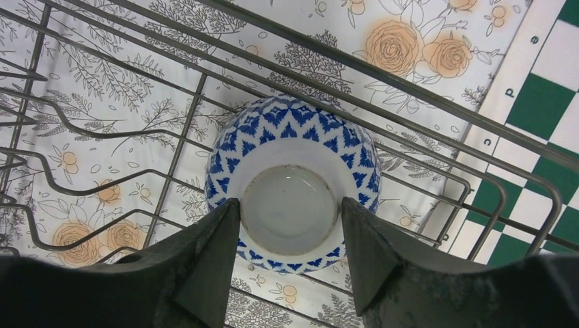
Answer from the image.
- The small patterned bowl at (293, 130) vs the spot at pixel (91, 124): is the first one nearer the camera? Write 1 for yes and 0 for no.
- 1
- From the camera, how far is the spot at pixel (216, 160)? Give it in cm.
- Around 15.7 cm.
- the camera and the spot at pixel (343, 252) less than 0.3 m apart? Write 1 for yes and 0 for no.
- 1
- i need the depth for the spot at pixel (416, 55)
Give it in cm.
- I'd say 20.6 cm.
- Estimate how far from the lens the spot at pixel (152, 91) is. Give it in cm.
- Roughly 21.6 cm.
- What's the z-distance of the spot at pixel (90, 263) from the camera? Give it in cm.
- Its depth is about 24.3 cm.
